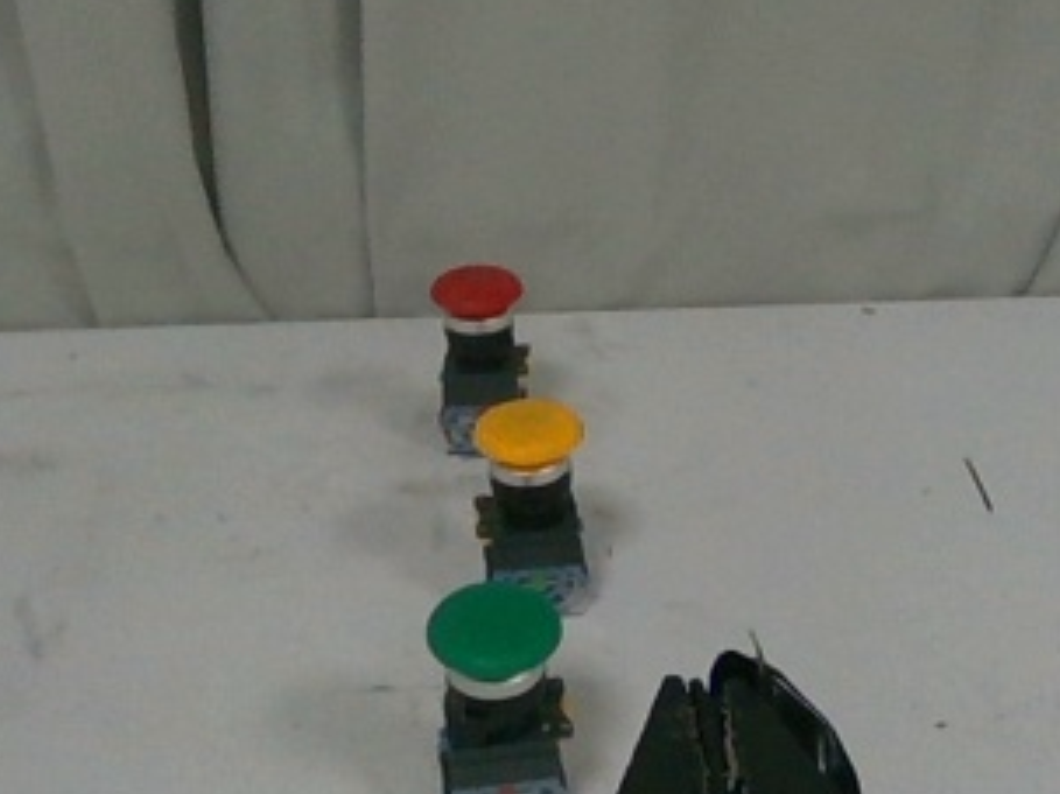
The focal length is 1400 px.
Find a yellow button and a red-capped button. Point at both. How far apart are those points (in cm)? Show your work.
Yellow button: pixel (523, 435), depth ≈ 48.2 cm
Red-capped button: pixel (477, 288), depth ≈ 57.4 cm
Offset in the image plane ≈ 6.1 cm
Depth offset = 57.4 − 48.2 = 9.2 cm
Total distance = √(offset in the image plane² + depth offset²) = √(6.1² + 9.2²) = 11.0 cm
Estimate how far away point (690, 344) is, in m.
0.682
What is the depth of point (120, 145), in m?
0.636
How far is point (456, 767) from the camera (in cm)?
40.4
